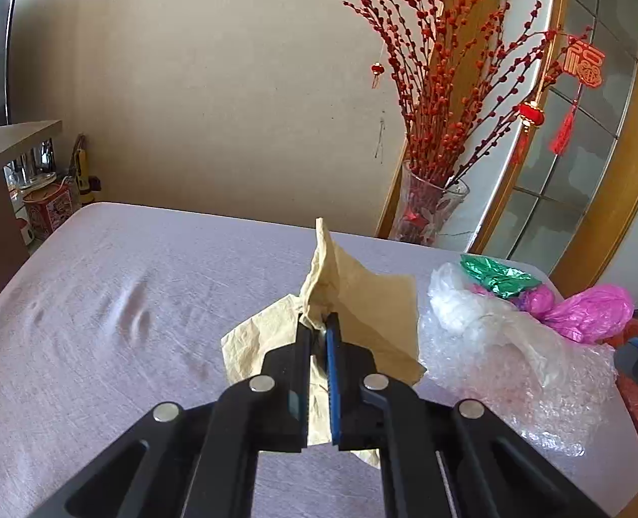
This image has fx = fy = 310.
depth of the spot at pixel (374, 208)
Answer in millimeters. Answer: 932 mm from the camera.
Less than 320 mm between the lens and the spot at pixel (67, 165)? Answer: No.
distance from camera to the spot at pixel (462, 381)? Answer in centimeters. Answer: About 22.6 cm from the camera.
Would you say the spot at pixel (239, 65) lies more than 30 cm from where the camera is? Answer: Yes.
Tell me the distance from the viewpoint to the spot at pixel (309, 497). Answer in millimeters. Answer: Maybe 140 mm.
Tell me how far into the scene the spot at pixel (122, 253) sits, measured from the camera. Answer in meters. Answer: Roughly 0.268 m.
